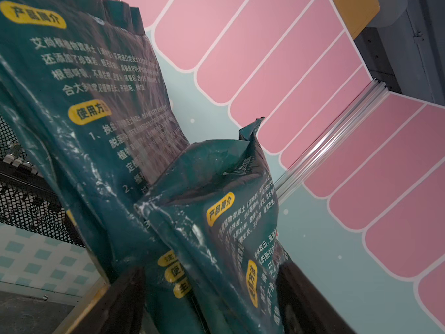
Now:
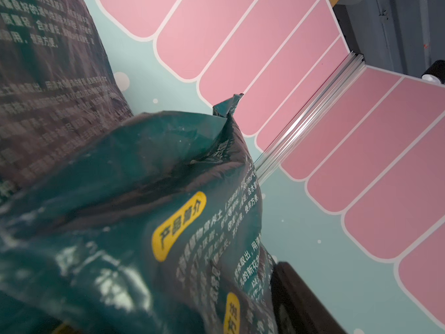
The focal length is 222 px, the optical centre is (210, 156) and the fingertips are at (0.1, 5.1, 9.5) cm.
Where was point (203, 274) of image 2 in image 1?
[233, 245]
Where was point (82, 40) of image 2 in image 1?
[154, 81]
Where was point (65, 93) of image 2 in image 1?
[149, 120]
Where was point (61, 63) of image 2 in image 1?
[146, 100]
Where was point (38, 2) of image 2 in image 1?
[137, 63]
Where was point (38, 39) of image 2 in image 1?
[138, 87]
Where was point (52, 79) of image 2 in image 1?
[144, 112]
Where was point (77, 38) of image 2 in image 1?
[152, 80]
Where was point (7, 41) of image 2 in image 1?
[127, 92]
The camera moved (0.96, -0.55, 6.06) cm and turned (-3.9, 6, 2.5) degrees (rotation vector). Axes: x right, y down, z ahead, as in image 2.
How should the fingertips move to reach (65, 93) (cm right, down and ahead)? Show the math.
Same point in image 1: (149, 120)
Lens distortion: small
Without the rotation = (149, 120) rotated by (3.9, -6, -2.5) degrees = (120, 106)
Parallax in x = 120 − 65 = 55 px
Pixels from centre = 120 − 210 = -90 px
Depth = (focal length × move right − pixels from centre × move ahead) / parallax = (222 × 0.96 − (-90) × 6.06) / 55 = (213.12 − (-545.4)) / 55 = 758.52 / 55 = 13.8 cm
Right of the camera ≈ -9.0 cm
Down from the camera ≈ -3.7 cm
Offset = (right, down, depth) − fingertips = (-9.0, -3.7, 13.8) − (0.1, 5.1, 9.5) = (-9.1, -8.8, 4.3) cm
If I closed now, would that point be between the fingertips? no
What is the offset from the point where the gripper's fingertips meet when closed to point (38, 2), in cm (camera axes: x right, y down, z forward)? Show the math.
Same point in image 1: (137, 63)
Lens distortion: small
Without the rotation = (137, 63) rotated by (3.9, -6, -2.5) degrees = (103, 44)
Parallax in x = 103 − 38 = 65 px
Pixels from centre = 103 − 210 = -107 px
Depth = (focal length × move right − pixels from centre × move ahead) / parallax = (222 × 0.96 − (-107) × 6.06) / 65 = (213.12 − (-648.42)) / 65 = 861.54 / 65 = 13.3 cm
Right of the camera ≈ -10.4 cm
Down from the camera ≈ -8.6 cm
Offset = (right, down, depth) − fingertips = (-10.4, -8.6, 13.3) − (0.1, 5.1, 9.5) = (-10.5, -13.7, 3.8) cm
If I closed now, would that point be between the fingertips? no
